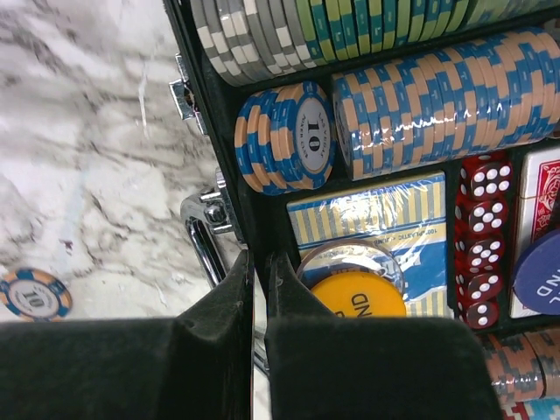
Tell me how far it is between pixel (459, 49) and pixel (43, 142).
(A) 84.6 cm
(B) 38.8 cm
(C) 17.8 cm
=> C
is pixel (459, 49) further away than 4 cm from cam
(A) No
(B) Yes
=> B
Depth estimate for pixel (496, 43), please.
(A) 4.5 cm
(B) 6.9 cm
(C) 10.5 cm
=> C
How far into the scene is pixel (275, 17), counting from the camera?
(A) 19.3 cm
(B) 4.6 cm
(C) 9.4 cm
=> C
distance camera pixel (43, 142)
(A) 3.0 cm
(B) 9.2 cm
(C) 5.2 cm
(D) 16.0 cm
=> D
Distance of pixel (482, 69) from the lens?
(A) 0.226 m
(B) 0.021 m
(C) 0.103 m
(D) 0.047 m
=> C
